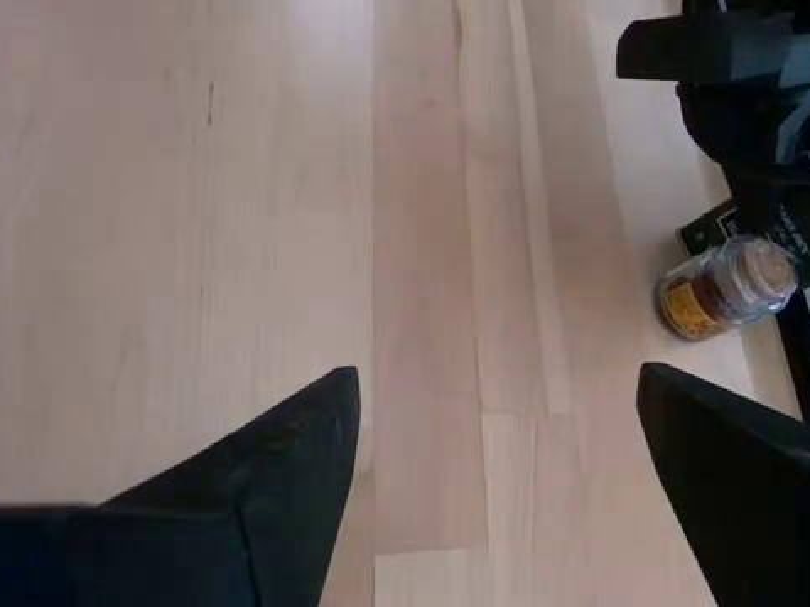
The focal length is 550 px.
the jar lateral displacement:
Right 0.123 metres
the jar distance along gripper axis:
0.143 metres
